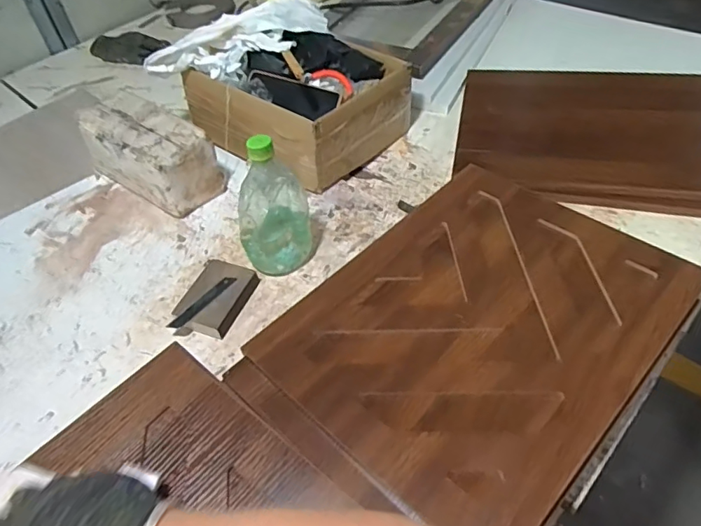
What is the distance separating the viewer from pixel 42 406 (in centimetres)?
60.6

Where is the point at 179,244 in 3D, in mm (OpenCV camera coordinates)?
(-256, -27, 772)

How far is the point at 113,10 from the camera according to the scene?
4.258ft

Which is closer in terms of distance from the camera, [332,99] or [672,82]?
[332,99]

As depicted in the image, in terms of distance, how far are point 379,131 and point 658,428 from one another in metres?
1.276

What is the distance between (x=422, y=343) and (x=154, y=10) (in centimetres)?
123.5

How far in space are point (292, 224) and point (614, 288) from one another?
0.397m

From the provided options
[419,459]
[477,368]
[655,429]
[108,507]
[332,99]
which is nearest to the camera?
[108,507]

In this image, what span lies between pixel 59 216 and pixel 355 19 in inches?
28.58

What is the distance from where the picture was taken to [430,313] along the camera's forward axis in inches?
23.40

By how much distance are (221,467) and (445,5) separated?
1.086 meters

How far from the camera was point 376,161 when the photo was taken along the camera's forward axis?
898 millimetres

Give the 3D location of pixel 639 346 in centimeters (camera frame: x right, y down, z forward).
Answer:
(29.8, 8.6, 54.1)

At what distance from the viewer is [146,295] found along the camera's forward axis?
705 mm

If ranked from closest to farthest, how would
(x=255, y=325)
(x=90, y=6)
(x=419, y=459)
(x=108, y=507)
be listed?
1. (x=108, y=507)
2. (x=419, y=459)
3. (x=255, y=325)
4. (x=90, y=6)

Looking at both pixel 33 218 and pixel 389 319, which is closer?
pixel 389 319

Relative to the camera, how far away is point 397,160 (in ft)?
2.935

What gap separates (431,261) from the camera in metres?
0.650

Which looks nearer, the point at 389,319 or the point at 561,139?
the point at 389,319

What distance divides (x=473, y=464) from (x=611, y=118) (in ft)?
2.335

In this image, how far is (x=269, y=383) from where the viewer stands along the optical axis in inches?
21.82

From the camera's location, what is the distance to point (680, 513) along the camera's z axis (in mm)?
1330

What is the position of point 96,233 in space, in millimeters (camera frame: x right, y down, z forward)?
(-404, -46, 817)
